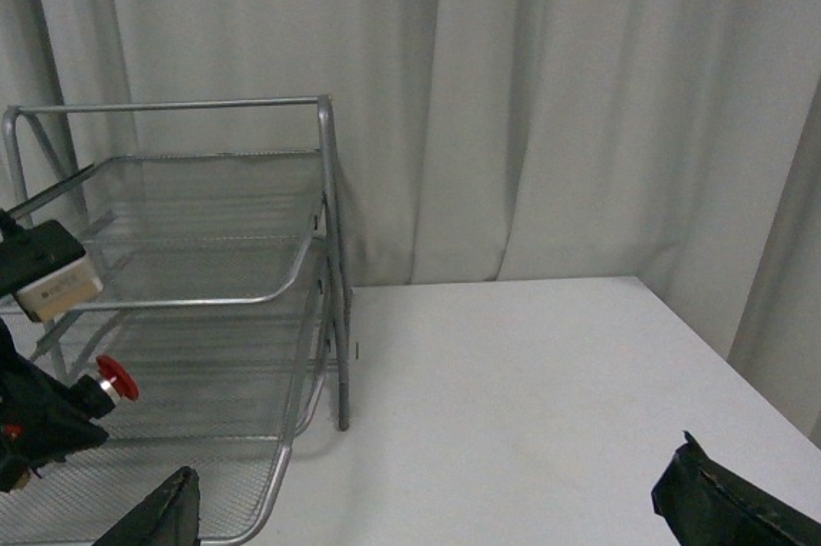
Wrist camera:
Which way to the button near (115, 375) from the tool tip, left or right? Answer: left
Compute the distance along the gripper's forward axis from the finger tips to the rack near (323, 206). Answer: 37.7 centimetres
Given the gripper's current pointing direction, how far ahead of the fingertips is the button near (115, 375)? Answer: 22.7 centimetres
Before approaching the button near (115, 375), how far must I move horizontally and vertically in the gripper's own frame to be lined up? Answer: 16.8 centimetres left and 13.0 centimetres down
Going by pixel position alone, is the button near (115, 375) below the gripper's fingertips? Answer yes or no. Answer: no
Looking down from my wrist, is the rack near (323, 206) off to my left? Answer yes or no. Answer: yes
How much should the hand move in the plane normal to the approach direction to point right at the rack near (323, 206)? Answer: 4.2 centimetres left and 6.6 centimetres down
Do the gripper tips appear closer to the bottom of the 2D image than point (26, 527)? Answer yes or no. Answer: no
